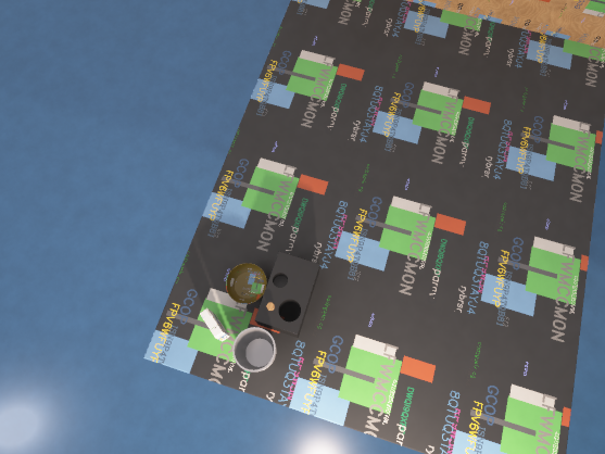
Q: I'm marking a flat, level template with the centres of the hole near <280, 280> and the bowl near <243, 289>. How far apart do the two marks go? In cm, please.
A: 7.2
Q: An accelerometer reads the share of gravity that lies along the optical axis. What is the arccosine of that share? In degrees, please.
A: 18
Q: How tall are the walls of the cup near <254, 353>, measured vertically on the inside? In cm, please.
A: 9.9
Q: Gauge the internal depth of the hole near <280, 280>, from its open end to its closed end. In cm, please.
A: 2.6
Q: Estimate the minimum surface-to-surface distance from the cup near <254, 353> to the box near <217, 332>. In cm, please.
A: 3.0
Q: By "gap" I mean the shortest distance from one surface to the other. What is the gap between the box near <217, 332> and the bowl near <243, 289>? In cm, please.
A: 4.4
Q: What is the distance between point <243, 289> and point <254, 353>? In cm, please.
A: 12.9
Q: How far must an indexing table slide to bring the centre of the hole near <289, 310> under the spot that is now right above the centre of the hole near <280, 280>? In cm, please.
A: 6.1
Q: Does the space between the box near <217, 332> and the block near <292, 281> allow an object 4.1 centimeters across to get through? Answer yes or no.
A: yes
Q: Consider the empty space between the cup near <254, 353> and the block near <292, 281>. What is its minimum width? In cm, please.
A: 1.2
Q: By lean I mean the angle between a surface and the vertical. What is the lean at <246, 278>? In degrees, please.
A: 89
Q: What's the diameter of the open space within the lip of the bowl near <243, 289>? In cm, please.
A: 8.2
